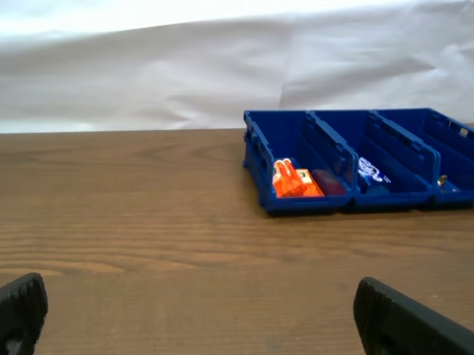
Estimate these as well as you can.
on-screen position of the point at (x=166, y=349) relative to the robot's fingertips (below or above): below
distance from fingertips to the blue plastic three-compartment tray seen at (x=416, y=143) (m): 0.40
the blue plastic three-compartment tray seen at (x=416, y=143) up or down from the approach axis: down
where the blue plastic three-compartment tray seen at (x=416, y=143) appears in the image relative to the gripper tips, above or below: above
